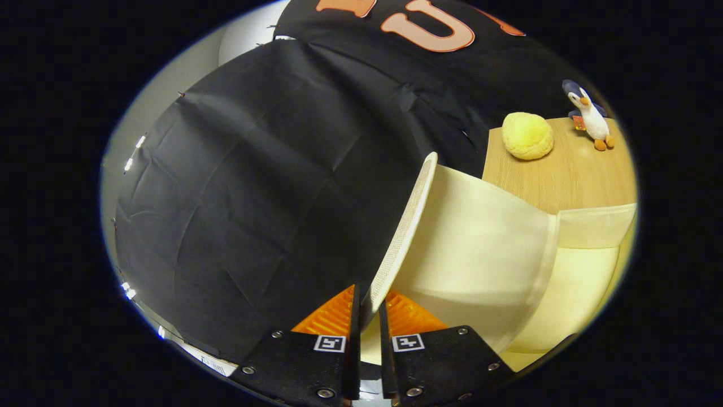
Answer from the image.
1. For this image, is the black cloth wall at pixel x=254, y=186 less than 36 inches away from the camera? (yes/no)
yes
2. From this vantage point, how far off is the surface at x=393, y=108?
28.6 inches, roughly.
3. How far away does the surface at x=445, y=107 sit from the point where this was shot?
Roughly 27.9 inches.
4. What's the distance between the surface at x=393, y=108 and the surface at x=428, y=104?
Roughly 7.1 inches in a straight line.
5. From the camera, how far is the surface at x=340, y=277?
Depth: 26.1 inches.
